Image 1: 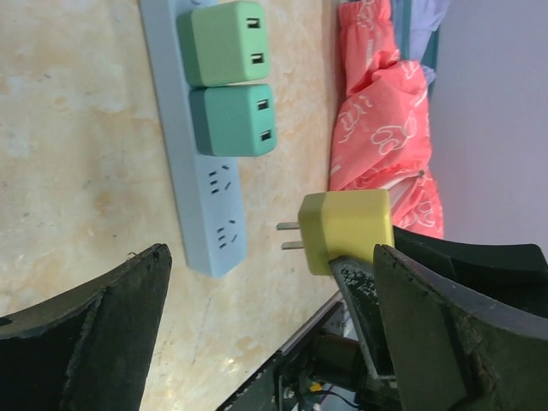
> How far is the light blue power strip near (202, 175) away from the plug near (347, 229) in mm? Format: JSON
{"answer_mm": 109}
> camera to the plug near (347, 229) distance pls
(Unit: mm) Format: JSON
{"answer_mm": 181}
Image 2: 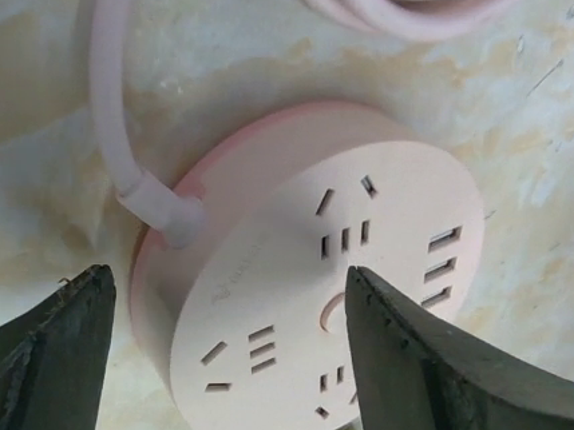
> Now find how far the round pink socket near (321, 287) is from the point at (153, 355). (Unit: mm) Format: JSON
{"answer_mm": 49}
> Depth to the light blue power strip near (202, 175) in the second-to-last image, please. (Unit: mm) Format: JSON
{"answer_mm": 244}
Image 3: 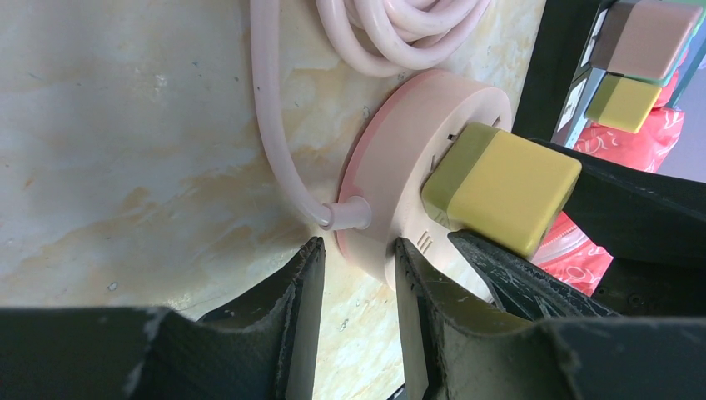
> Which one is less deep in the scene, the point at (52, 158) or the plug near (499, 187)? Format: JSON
{"answer": "point at (52, 158)"}
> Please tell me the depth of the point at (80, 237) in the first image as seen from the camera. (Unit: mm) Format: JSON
{"answer_mm": 204}
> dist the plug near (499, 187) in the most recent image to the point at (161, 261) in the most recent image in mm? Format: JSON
{"answer_mm": 113}
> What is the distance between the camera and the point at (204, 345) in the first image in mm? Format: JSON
{"answer_mm": 308}
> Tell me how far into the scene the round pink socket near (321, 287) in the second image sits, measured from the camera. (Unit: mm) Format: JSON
{"answer_mm": 159}
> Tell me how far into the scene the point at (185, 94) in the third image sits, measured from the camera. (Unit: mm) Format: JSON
{"answer_mm": 88}
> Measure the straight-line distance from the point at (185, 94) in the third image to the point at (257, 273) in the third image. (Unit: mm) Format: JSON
{"answer_mm": 72}
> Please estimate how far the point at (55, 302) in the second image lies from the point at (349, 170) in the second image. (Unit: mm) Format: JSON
{"answer_mm": 75}
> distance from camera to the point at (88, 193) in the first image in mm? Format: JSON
{"answer_mm": 206}
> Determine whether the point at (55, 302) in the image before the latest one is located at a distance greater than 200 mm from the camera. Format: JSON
{"answer": false}
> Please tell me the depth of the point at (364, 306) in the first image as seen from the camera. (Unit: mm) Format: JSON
{"answer_mm": 198}
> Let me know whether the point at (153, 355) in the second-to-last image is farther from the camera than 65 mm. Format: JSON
{"answer": true}
